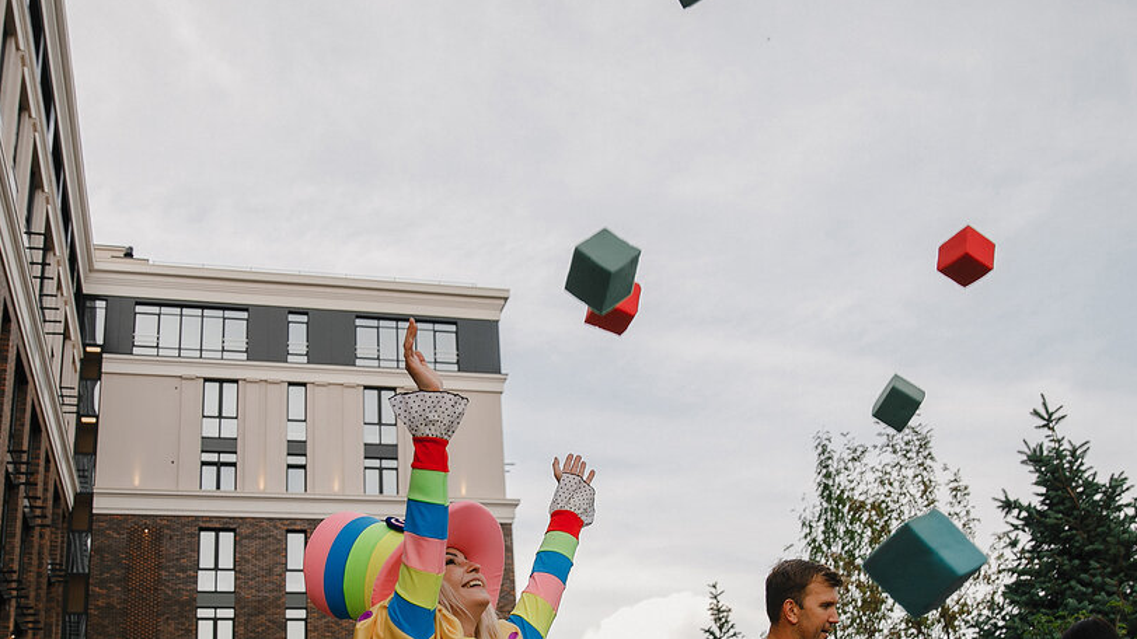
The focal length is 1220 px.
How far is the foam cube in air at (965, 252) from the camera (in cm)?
625.0
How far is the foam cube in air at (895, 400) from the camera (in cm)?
604.7
